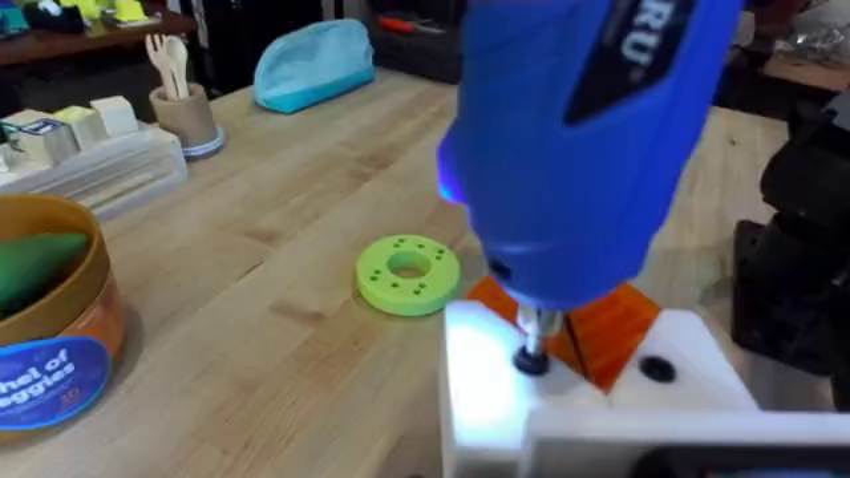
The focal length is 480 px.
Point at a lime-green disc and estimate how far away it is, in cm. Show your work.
Position in the image: (408, 266)
Opposite edges: (356, 275), (460, 275)
Apparent size = 460 - 356 = 104 px
Real size ≈ 8.7 cm
Distance = focal length * real size / apparent size = 480 * 8.7 / 104 = 40.2 cm
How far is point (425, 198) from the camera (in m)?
0.533
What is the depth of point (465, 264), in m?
0.448
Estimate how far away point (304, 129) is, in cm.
64.9
